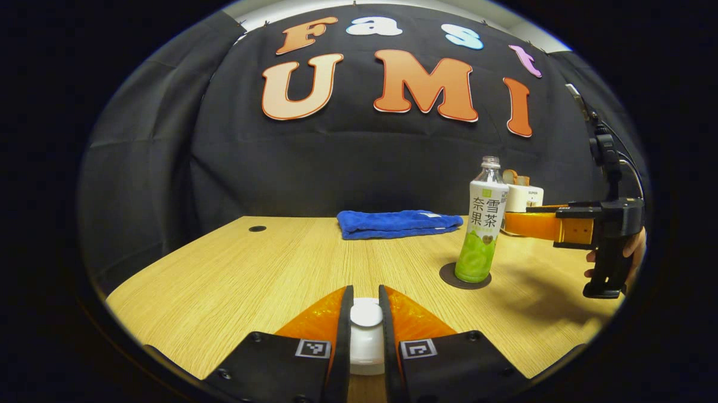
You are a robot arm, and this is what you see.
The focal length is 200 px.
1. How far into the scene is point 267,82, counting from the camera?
Point 267,82 appears at a camera distance of 56.4 centimetres.
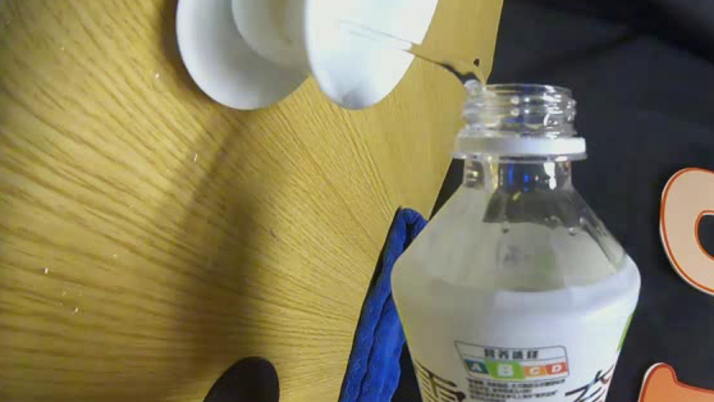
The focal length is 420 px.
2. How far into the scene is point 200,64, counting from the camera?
Point 200,64 appears at a camera distance of 10.2 centimetres.
